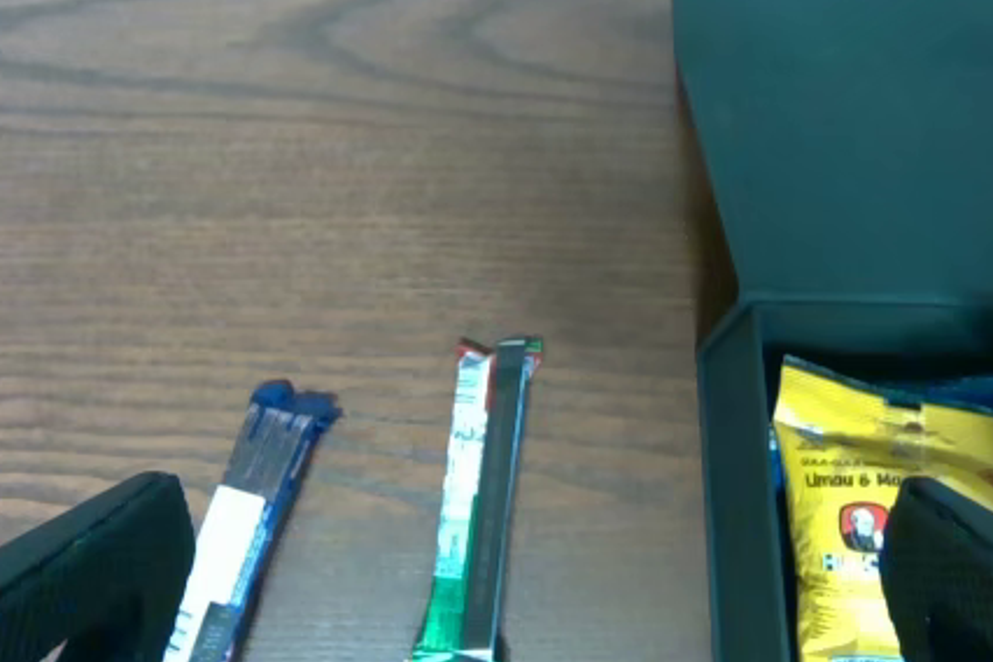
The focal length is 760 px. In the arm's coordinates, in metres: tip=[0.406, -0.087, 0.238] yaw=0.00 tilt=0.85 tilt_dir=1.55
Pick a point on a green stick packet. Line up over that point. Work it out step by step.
Green stick packet: at (483, 509)
Spot straight below the gripper: (512, 549)
Error right in the image ~ -0.012 m
Error up in the image ~ 0.015 m
Image right, in the arm's axes = (cos(yaw), sin(yaw)) = (cos(0.00), sin(0.00)) = (1.000, 0.000)
Image up, in the arm's axes = (-sin(yaw), cos(yaw)) = (0.000, 1.000)
Move = error right * image right + error up * image up = -0.012 * (1.000, 0.000) + 0.015 * (0.000, 1.000) = (-0.012, 0.015) m
Goal = tip + move = (0.406, -0.087) + (-0.012, 0.015) = (0.394, -0.072) m
Length of the move = sqrt((-0.012)**2 + 0.015**2) = 0.019 m
Lined up to begin with (within 0.02 m)? 0.019 < 0.02, so yes
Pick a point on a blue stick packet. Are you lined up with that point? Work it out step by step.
Blue stick packet: at (250, 509)
Spot straight below the gripper: (512, 549)
Error right in the image ~ -0.107 m
Error up in the image ~ 0.014 m
Image right, in the arm's axes = (cos(yaw), sin(yaw)) = (cos(0.00), sin(0.00)) = (1.000, 0.000)
Image up, in the arm's axes = (-sin(yaw), cos(yaw)) = (0.000, 1.000)
Move = error right * image right + error up * image up = -0.107 * (1.000, 0.000) + 0.014 * (0.000, 1.000) = (-0.107, 0.014) m
Goal = tip + move = (0.406, -0.087) + (-0.107, 0.014) = (0.299, -0.073) m
Length of the move = sqrt((-0.107)**2 + 0.014**2) = 0.108 m
Lined up (within 0.02 m)? 0.108 >= 0.02, so no
